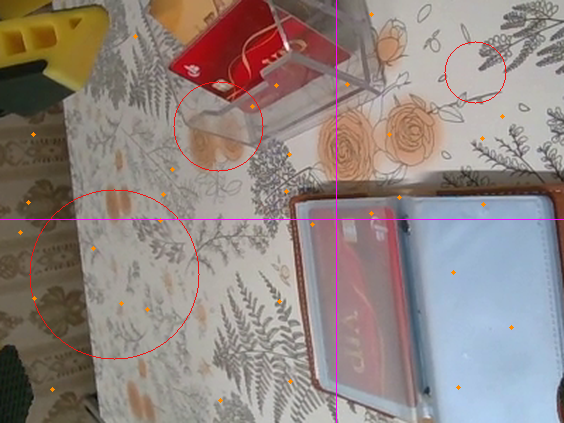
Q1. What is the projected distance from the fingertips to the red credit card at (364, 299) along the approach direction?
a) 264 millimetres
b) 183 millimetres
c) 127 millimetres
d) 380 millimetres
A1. c

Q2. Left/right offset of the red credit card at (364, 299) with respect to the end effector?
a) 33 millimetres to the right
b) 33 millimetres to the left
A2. a

